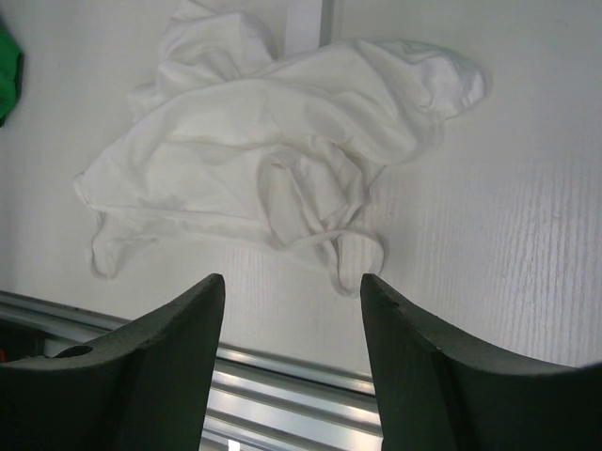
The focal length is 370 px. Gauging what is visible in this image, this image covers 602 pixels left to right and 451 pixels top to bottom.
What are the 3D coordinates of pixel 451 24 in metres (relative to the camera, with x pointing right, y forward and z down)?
(0.107, 0.257, -0.144)

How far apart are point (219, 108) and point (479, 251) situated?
0.741 ft

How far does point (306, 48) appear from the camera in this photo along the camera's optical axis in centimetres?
28.1

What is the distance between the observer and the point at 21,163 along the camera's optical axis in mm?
445

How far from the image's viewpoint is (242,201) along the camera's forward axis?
1.032 ft

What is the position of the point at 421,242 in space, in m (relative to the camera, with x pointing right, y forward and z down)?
(0.090, 0.274, 0.011)

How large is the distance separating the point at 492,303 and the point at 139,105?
0.341 m

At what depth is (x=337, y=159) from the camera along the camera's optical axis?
0.271 m

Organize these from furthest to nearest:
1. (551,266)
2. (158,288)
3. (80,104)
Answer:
(80,104) → (158,288) → (551,266)

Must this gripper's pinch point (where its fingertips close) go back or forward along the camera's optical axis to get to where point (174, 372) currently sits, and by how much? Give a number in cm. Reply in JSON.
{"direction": "back", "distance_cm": 6.2}

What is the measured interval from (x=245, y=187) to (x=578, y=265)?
0.803 ft

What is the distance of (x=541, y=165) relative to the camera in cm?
24.3

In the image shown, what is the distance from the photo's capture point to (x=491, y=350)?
7.6cm

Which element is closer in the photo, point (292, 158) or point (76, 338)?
point (292, 158)

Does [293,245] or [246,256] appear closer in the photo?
[293,245]

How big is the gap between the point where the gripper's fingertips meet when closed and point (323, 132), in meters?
0.145

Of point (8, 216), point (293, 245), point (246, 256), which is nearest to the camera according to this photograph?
point (293, 245)

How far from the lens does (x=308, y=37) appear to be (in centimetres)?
28.0

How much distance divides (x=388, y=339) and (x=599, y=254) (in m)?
0.211

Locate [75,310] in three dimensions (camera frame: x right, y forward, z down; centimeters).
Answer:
(-26.1, 42.3, 9.5)

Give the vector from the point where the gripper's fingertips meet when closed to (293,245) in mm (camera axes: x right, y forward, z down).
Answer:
(-2, 157, -6)

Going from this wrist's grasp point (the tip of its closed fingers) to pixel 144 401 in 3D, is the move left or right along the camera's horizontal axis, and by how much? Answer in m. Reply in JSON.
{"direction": "left", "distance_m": 0.027}

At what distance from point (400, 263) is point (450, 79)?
0.134 meters

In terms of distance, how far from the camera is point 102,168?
1.184 feet

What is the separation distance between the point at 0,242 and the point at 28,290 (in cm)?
7.8

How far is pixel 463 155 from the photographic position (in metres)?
0.260
